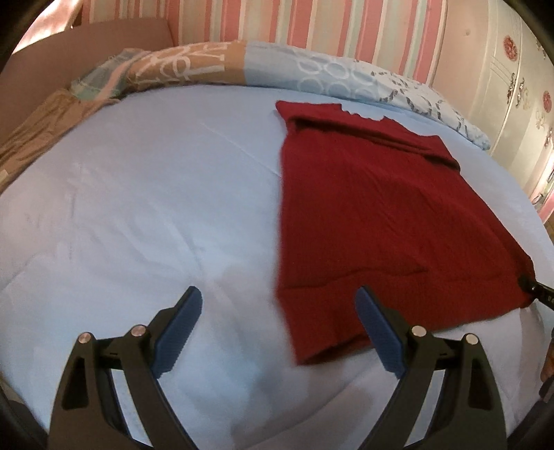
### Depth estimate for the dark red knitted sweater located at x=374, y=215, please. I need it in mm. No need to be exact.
196

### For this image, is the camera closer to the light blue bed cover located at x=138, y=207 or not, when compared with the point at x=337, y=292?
no

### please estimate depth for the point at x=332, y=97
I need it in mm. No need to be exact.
631

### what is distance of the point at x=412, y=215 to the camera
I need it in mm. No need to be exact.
205

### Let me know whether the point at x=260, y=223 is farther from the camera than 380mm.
no

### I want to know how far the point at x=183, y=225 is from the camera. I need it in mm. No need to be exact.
181

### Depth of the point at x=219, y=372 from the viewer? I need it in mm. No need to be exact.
105

